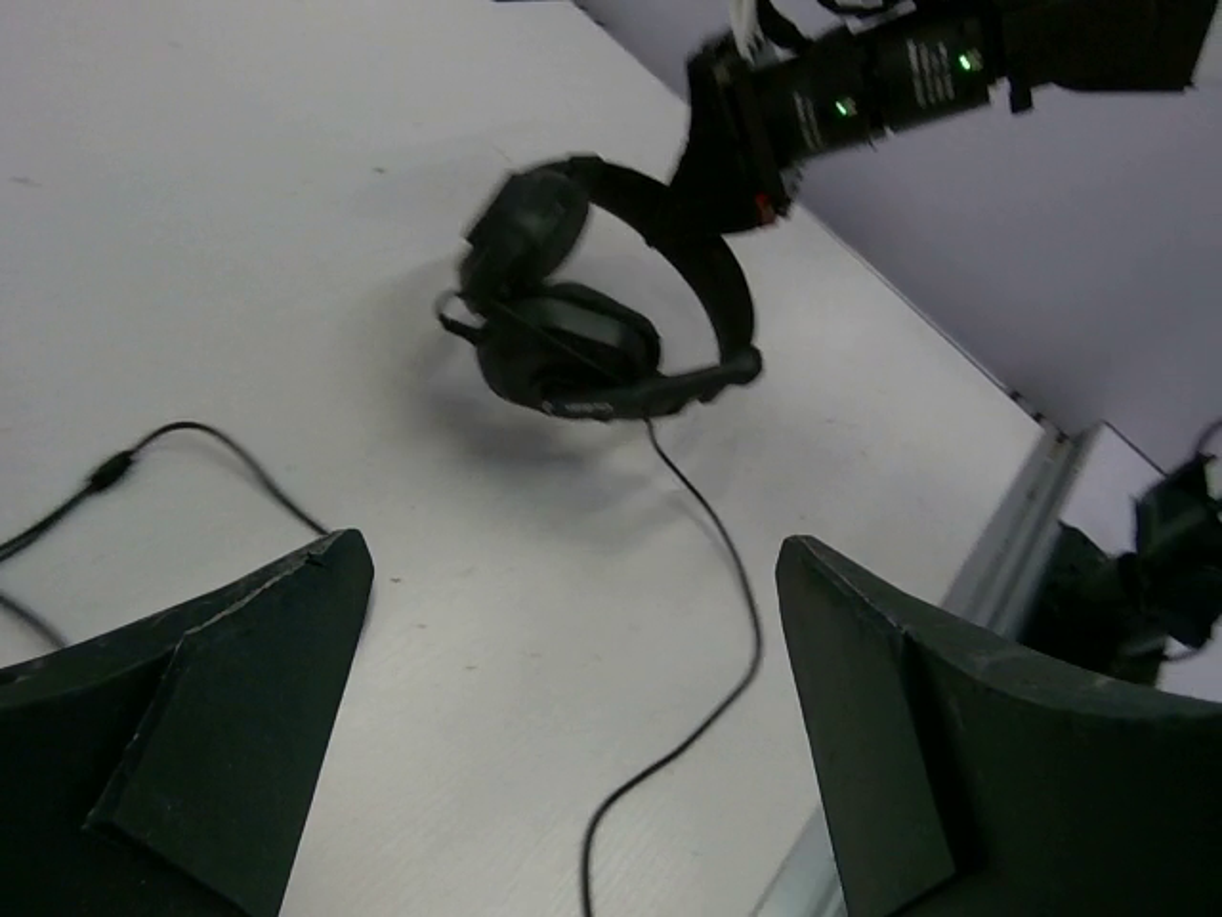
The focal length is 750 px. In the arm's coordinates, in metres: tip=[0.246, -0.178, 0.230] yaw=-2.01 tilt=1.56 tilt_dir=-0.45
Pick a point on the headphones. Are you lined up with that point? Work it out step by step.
Headphones: at (573, 325)
Spot straight below the gripper: (383, 809)
Gap right in the image ≈ 0.036 m
Gap up in the image ≈ 0.196 m
Image right, in the arm's axes = (cos(yaw), sin(yaw)) = (cos(-2.01), sin(-2.01)) = (-0.425, -0.905)
Image up, in the arm's axes = (-sin(yaw), cos(yaw)) = (0.905, -0.425)
Move = gap right × image right + gap up × image up = 0.036 × (-0.425, -0.905) + 0.196 × (0.905, -0.425) = (0.162, -0.116) m
Target = tip + move = (0.246, -0.178) + (0.162, -0.116) = (0.408, -0.294) m
Distance to move = √(0.162² + (-0.116)²) = 0.199 m
Lined up (within 0.02 m)? 0.199 ≥ 0.02, so no
